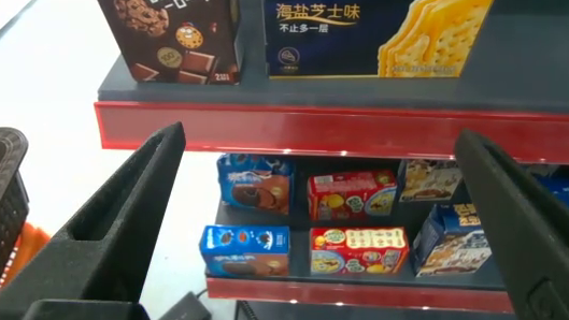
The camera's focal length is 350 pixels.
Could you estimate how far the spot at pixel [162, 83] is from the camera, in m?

The spot at pixel [162, 83] is at a depth of 0.290 meters.

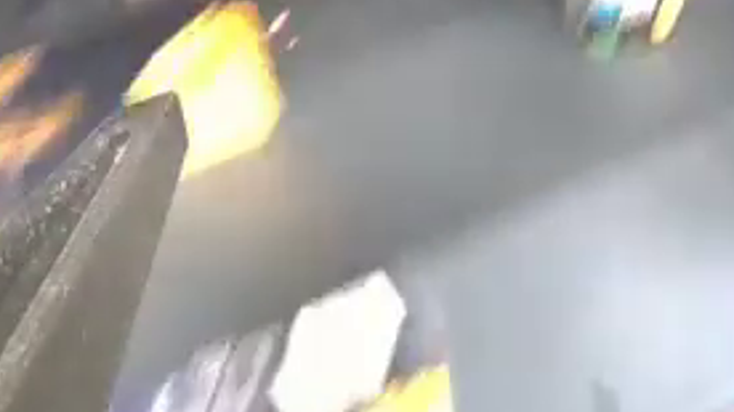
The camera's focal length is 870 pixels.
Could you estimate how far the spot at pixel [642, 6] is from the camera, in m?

The spot at pixel [642, 6] is at a depth of 0.460 meters.

